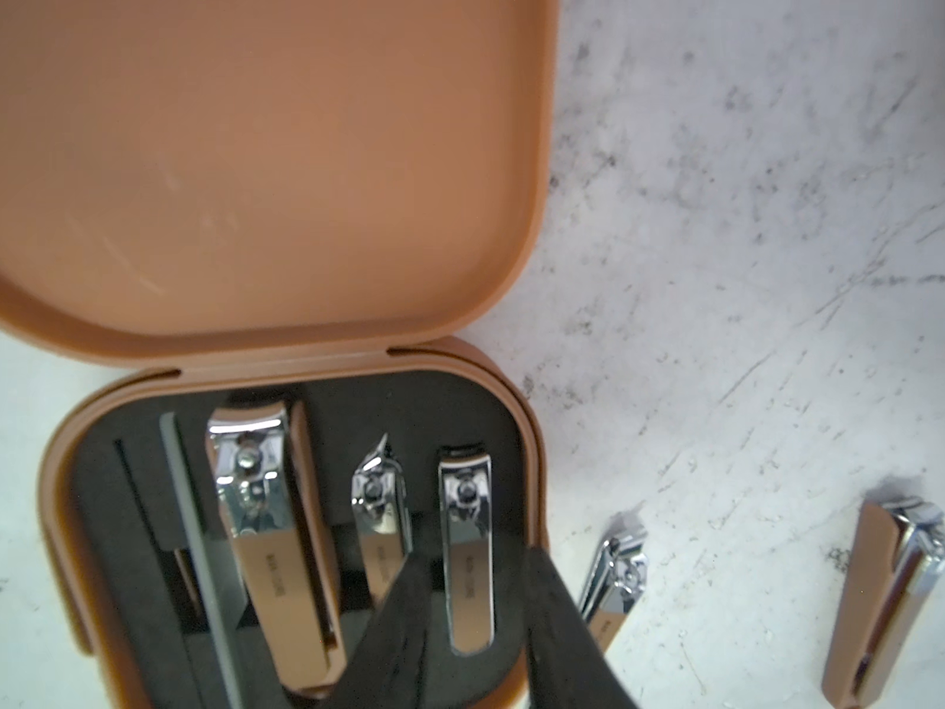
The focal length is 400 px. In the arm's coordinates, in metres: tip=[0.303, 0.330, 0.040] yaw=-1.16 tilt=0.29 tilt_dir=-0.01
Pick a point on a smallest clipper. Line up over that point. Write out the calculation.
Smallest clipper: at (469, 493)
Going straight down, the gripper lands at: (473, 556)
Offset right in the picture ~ 0.000 m
Offset up in the picture ~ 0.017 m
Picture right, in the arm's axes = (cos(yaw), sin(yaw)) = (cos(-1.16), sin(-1.16)) = (0.399, -0.917)
Picture up, in the arm's axes = (-sin(yaw), cos(yaw)) = (0.917, 0.399)
Move = offset right * picture right + offset up * picture up = 0.000 * (0.399, -0.917) + 0.017 * (0.917, 0.399) = (0.016, 0.007) m
Target = tip + move = (0.303, 0.330) + (0.016, 0.007) = (0.319, 0.337) m
Distance to move = sqrt(0.016**2 + 0.007**2) = 0.017 m
Lined up before the move (within 0.02 m)? 0.017 < 0.02, so yes
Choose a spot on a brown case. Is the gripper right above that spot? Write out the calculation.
Brown case: at (61, 493)
Going straight down, the gripper lands at: (473, 556)
Offset right in the picture ~ -0.088 m
Offset up in the picture ~ 0.024 m
Picture right, in the arm's axes = (cos(yaw), sin(yaw)) = (cos(-1.16), sin(-1.16)) = (0.399, -0.917)
Picture up, in the arm's axes = (-sin(yaw), cos(yaw)) = (0.917, 0.399)
Move = offset right * picture right + offset up * picture up = -0.088 * (0.399, -0.917) + 0.024 * (0.917, 0.399) = (-0.013, 0.090) m
Target = tip + move = (0.303, 0.330) + (-0.013, 0.090) = (0.290, 0.420) m
Distance to move = sqrt((-0.013)**2 + 0.090**2) = 0.091 m
Lined up (within 0.02 m)? 0.091 >= 0.02, so no
